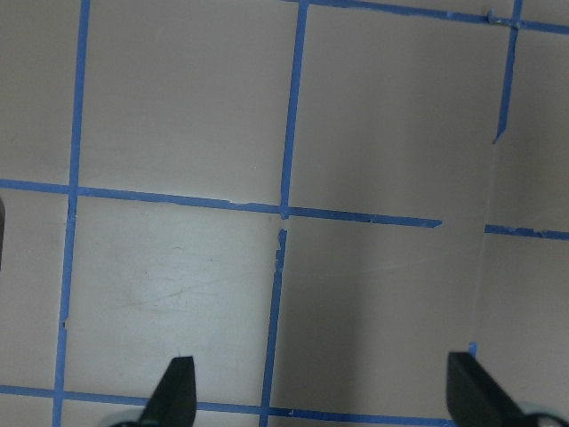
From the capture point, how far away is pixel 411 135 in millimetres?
474

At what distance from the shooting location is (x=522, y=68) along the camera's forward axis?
0.474 metres

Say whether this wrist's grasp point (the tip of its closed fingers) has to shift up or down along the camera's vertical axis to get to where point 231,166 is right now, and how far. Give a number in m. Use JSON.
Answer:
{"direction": "up", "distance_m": 0.113}

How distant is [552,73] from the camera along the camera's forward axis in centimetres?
47.5

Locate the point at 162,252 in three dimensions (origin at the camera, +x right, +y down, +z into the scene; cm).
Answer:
(-14.3, 4.2, 47.3)

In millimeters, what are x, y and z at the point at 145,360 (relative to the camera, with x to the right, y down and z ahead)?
(-165, 169, 479)

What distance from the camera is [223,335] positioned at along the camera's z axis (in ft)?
1.576

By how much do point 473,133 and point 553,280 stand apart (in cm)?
20.0

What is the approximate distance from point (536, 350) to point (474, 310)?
9.2 centimetres

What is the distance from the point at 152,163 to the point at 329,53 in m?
0.235

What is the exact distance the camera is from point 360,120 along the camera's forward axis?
472 mm

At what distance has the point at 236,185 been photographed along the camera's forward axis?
1.546ft

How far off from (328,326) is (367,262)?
0.087 m

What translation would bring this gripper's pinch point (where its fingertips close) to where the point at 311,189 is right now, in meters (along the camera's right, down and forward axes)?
(0.016, -0.087, 0.314)

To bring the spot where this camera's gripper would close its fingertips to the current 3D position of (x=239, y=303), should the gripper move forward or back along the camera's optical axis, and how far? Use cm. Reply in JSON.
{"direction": "forward", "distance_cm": 31.9}

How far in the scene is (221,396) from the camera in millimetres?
484

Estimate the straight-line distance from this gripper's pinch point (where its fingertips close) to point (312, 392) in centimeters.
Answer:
36.1

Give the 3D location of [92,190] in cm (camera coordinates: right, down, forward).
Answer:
(-22.1, -2.8, 46.6)

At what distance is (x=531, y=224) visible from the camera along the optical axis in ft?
1.589

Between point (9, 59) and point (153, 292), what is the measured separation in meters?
0.305

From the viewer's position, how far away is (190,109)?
0.465 meters

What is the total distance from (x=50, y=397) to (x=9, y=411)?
5.1cm
